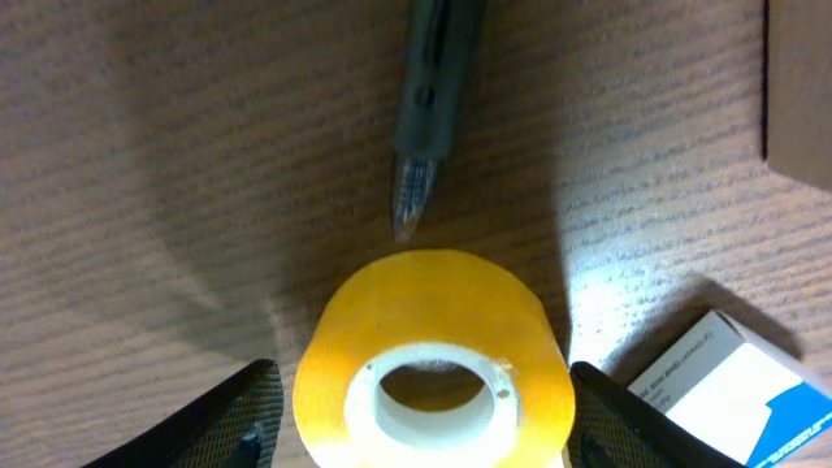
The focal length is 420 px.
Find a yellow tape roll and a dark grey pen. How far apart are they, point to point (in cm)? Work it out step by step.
Yellow tape roll: at (429, 326), depth ≈ 7.0 cm
Dark grey pen: at (429, 78), depth ≈ 6.7 cm
Gap in the image plane ≈ 4.0 cm
Depth gap = 7.0 - 6.7 = 0.3 cm
Total distance = sqrt(gap in the image plane^2 + depth gap^2) = sqrt(4.0^2 + 0.3^2) = 4.0 cm
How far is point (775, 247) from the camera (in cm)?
8.5
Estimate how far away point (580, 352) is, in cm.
9.7
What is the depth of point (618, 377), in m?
0.099
